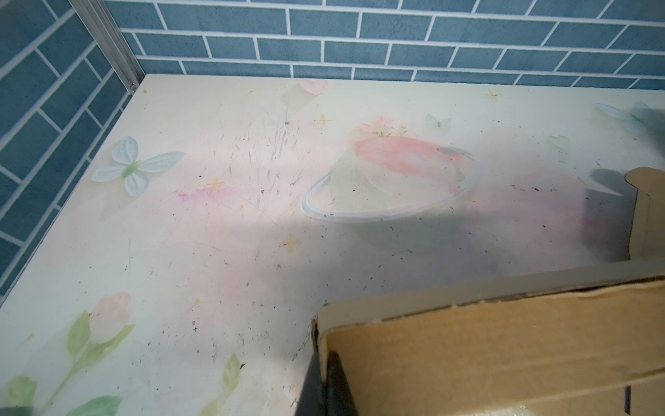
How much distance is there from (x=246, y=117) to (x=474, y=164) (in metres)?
0.373

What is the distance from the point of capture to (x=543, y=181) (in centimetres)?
34.3

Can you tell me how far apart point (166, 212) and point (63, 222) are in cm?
12.2

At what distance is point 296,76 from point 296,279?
1.366ft

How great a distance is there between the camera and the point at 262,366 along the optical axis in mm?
221

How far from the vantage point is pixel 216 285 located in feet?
0.842

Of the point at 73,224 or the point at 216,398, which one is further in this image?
the point at 73,224

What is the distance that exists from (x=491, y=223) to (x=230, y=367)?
0.344 meters

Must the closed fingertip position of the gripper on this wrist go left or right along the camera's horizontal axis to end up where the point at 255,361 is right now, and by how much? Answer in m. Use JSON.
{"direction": "left", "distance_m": 0.064}

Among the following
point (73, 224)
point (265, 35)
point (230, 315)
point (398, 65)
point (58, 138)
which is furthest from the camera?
point (398, 65)

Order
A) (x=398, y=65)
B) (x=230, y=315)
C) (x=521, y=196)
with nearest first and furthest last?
(x=230, y=315) < (x=521, y=196) < (x=398, y=65)

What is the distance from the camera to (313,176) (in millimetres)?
335

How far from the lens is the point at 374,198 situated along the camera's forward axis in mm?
319

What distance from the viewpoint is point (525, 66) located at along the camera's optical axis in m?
0.468

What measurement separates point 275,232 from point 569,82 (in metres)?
0.678

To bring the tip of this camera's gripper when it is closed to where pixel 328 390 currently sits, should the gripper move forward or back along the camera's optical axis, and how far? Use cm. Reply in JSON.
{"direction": "back", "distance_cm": 2.2}

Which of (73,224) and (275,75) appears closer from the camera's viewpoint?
(73,224)

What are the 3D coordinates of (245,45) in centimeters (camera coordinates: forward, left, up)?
(44.3, 14.9, 32.2)

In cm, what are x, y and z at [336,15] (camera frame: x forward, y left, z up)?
(40.5, -2.3, 34.2)

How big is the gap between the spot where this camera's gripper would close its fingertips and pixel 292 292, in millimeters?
165

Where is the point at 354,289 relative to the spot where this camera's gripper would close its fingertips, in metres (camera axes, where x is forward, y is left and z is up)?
(0.163, -0.035, -0.014)

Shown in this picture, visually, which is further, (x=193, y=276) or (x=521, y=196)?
(x=521, y=196)

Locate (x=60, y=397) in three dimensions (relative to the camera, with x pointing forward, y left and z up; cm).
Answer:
(20.6, 23.4, -14.0)

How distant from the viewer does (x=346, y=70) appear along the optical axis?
478 mm

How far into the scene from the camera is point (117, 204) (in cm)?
30.4

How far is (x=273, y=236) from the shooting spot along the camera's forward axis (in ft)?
0.943

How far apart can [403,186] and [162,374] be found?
339 millimetres
